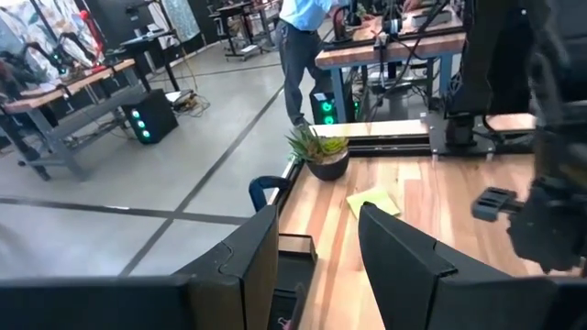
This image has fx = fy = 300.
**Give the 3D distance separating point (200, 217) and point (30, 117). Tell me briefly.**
Roughly 2.32 meters.

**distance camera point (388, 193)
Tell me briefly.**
Its depth is about 0.60 meters.

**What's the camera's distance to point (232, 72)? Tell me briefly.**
Approximately 5.16 meters.

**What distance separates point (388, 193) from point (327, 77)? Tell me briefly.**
approx 1.55 meters

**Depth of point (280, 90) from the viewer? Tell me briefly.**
Approximately 3.93 meters.

